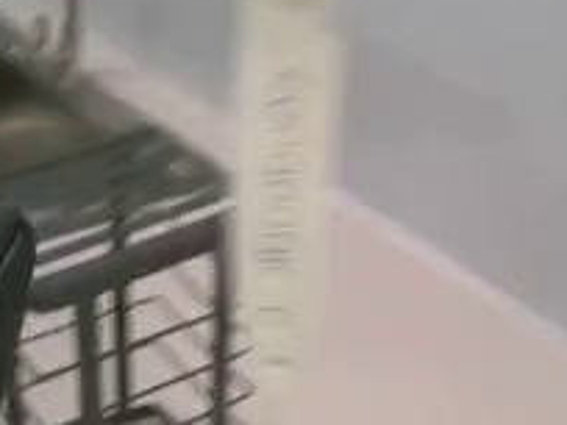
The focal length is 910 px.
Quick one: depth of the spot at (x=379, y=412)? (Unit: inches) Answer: about 24.5in
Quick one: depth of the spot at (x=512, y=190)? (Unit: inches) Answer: about 31.3in
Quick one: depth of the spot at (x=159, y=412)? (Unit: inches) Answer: about 23.4in
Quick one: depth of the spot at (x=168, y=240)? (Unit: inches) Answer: about 16.0in
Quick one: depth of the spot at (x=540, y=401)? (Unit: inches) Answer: about 25.6in
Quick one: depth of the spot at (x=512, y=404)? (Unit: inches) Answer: about 25.3in
